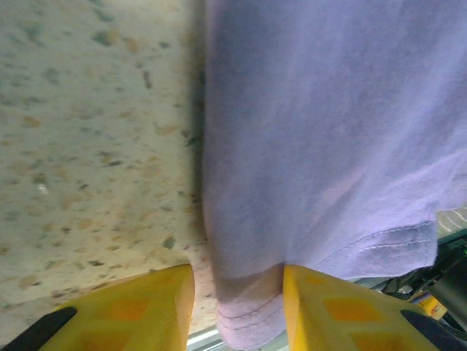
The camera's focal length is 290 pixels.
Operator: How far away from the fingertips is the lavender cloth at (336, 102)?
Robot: Around 0.062 m.
